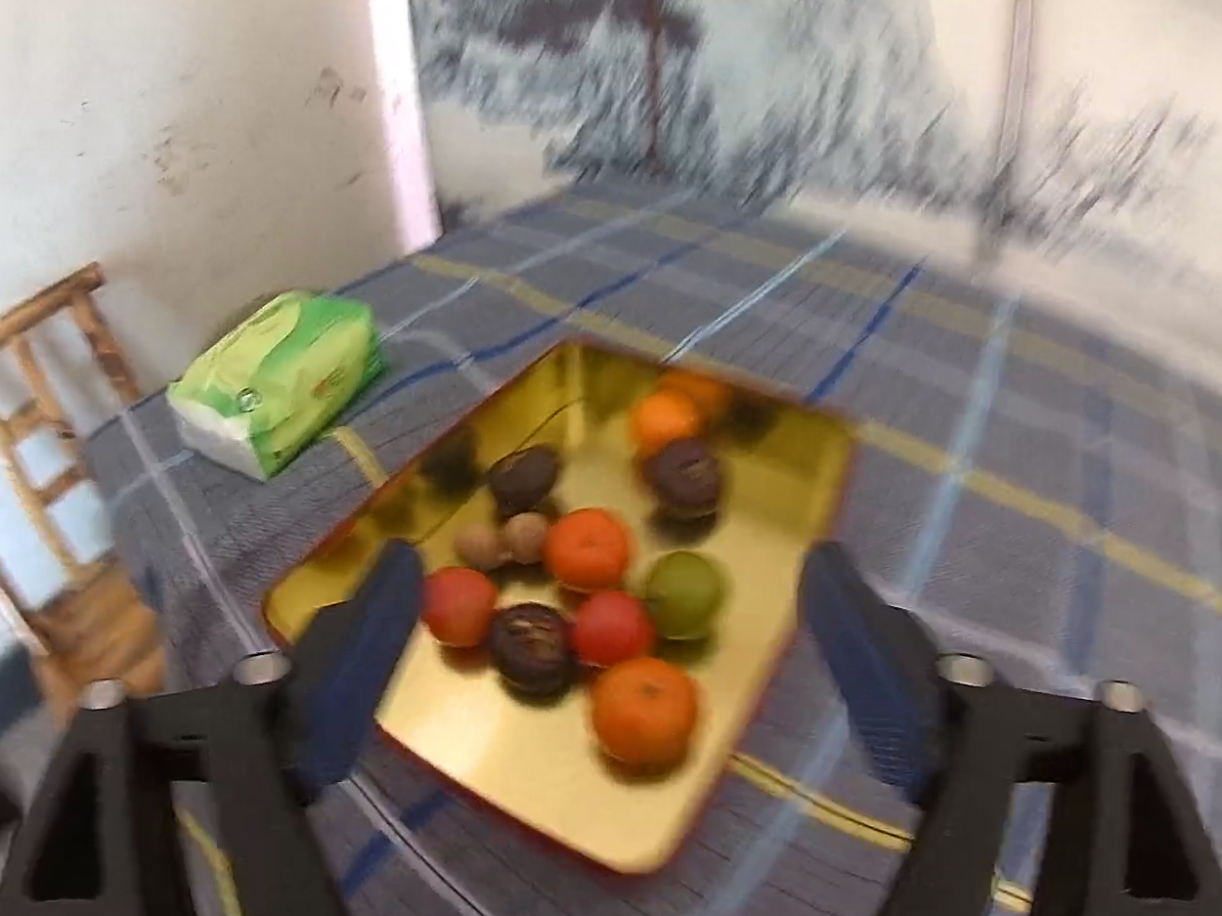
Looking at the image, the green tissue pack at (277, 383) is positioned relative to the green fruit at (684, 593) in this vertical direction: up.
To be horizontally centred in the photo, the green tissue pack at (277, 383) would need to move right.
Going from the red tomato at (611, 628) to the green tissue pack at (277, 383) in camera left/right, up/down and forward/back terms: 8 inches to the left, 4 inches up and 4 inches forward.
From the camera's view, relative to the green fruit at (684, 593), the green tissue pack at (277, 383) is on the left.
